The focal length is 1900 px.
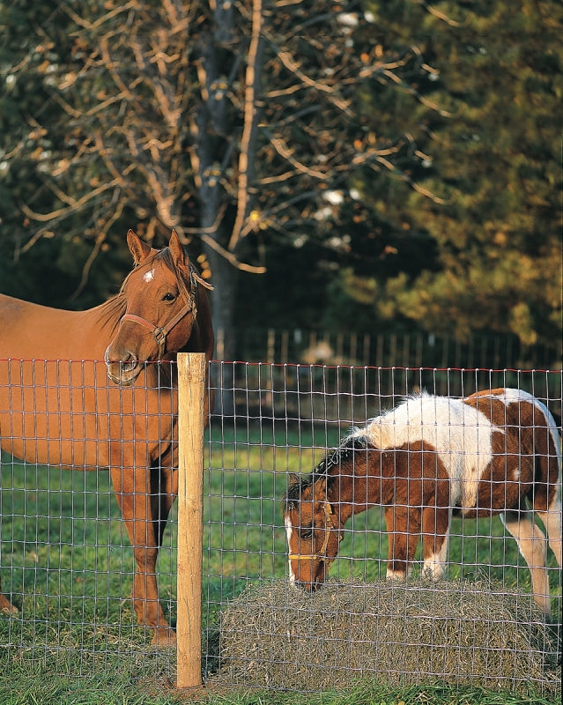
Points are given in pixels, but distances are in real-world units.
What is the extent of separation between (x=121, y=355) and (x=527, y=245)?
19971 mm

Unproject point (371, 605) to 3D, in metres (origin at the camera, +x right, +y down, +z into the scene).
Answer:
(0.46, 1.29, 9.66)

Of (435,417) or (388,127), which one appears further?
(388,127)

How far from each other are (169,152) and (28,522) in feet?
49.6

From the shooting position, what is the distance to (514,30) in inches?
1133

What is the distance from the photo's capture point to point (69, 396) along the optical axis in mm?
12062

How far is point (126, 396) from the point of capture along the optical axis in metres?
11.5

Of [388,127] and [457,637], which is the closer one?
[457,637]

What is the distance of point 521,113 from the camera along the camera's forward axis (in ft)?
93.1

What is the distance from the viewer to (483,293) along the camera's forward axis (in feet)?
99.8

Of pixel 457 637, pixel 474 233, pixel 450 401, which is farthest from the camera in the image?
pixel 474 233

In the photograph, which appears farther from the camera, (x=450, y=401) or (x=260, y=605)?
(x=450, y=401)

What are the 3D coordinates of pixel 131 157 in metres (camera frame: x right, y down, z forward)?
(-2.53, -3.30, 32.16)

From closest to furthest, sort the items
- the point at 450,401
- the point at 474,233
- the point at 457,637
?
the point at 457,637, the point at 450,401, the point at 474,233

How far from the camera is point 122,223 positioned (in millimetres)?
38344

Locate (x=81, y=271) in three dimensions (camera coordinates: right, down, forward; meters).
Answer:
(-4.19, -1.69, 39.84)

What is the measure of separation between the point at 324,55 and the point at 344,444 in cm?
2238

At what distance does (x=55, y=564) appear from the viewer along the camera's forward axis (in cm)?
1538

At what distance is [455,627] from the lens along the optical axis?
30.9 feet

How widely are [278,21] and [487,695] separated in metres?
25.1

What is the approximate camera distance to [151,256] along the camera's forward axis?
11.0 m

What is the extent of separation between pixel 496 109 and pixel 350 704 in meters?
21.2

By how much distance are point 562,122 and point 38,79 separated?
12.1 meters
